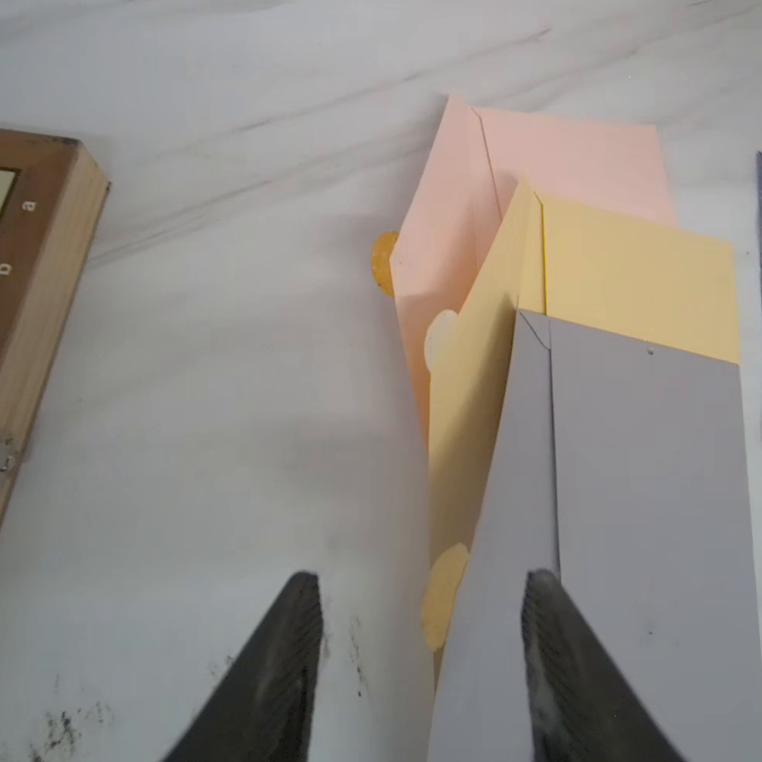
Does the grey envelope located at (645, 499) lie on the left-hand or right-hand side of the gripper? right
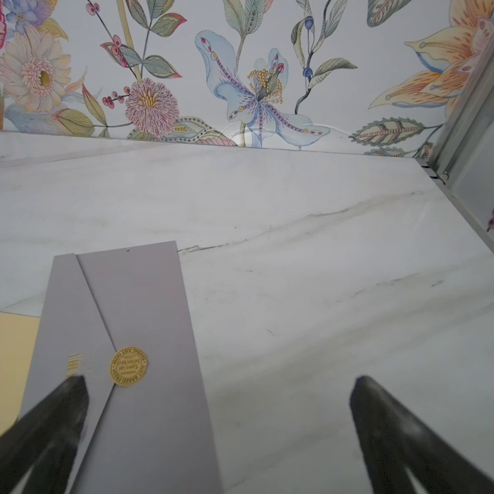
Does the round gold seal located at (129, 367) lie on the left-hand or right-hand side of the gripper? left
